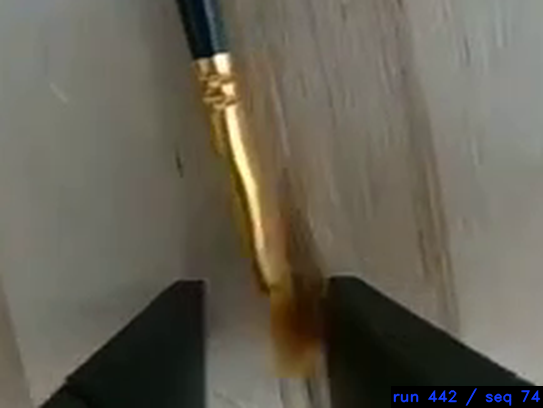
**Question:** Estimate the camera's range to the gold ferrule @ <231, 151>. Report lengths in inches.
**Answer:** 4.0

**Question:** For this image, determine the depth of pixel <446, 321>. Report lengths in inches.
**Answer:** 4.4

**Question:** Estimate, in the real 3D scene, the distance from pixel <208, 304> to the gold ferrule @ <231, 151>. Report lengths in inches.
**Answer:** 0.8

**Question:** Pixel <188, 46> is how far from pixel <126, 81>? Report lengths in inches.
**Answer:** 0.4

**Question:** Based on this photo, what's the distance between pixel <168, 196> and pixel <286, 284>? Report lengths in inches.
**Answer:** 0.8

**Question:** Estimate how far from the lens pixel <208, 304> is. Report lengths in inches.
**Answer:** 4.2

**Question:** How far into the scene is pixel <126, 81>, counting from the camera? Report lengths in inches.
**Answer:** 3.9

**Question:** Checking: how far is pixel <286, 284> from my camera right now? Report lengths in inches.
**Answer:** 4.2

